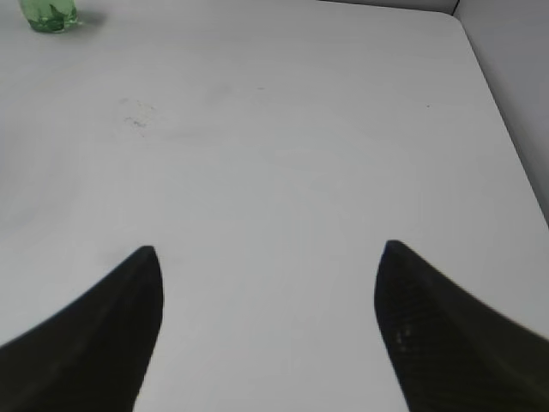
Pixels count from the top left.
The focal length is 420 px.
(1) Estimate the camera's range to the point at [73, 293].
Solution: Roughly 31.4cm.
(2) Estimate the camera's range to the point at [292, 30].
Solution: Roughly 57.0cm.
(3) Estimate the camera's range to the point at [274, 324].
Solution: Roughly 31.0cm.
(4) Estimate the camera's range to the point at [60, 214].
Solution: Roughly 35.8cm.
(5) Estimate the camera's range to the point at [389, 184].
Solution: Roughly 40.4cm.
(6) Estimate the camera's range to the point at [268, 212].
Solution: Roughly 37.4cm.
